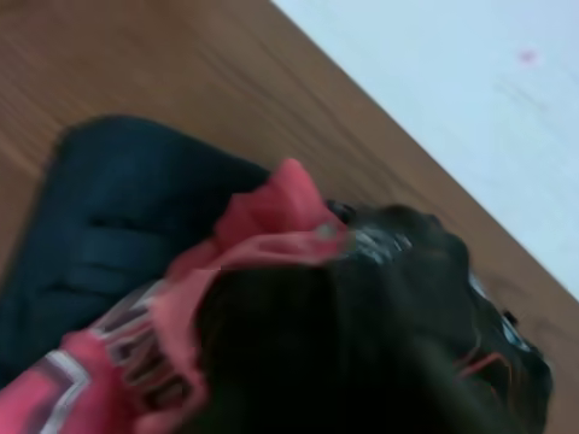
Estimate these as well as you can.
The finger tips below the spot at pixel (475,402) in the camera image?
no
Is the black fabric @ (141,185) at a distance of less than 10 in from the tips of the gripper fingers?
yes
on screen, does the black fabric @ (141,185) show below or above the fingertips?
above
